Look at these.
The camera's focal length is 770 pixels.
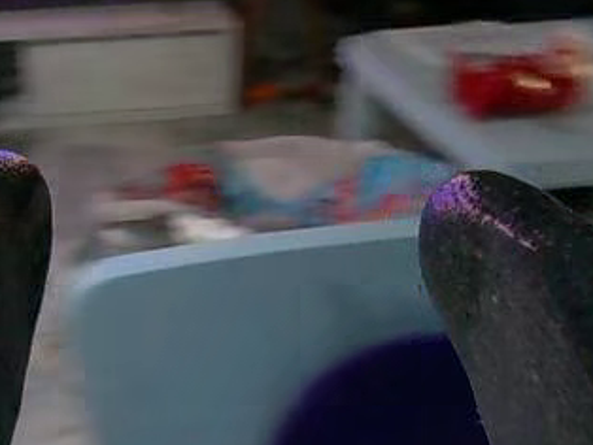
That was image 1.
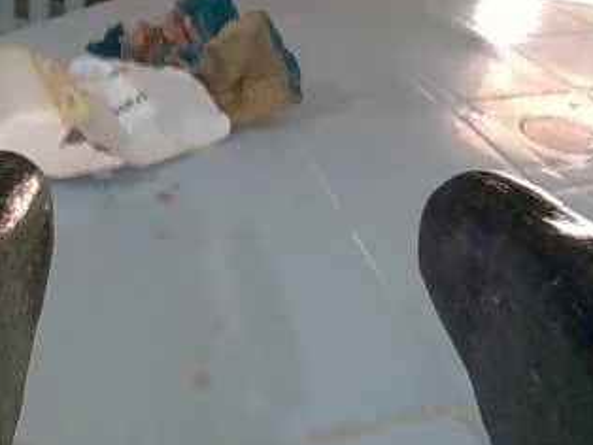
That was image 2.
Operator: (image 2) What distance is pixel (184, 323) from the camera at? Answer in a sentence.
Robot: The range from the camera to pixel (184, 323) is 0.310 m.
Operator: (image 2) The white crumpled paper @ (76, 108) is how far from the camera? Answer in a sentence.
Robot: In camera coordinates, the white crumpled paper @ (76, 108) has a depth of 0.398 m.
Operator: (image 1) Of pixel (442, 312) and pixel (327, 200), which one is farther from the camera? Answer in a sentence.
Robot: Between pixel (327, 200) and pixel (442, 312), the more distant from the lens is pixel (327, 200).
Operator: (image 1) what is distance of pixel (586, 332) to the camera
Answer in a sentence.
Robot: From where the picture was taken, pixel (586, 332) is about 0.072 m away.
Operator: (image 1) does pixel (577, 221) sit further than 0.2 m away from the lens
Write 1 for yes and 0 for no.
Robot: 0
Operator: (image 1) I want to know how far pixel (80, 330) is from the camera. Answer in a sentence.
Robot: The range from the camera to pixel (80, 330) is 0.495 m.
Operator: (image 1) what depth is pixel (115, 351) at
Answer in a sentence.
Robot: Pixel (115, 351) lies at roughly 0.508 m from the camera.
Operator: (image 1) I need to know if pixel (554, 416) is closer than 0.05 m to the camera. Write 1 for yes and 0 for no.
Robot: 0
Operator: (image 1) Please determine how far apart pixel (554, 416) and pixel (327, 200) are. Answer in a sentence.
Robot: Taking depth into account, pixel (554, 416) and pixel (327, 200) are 1.271 m apart.
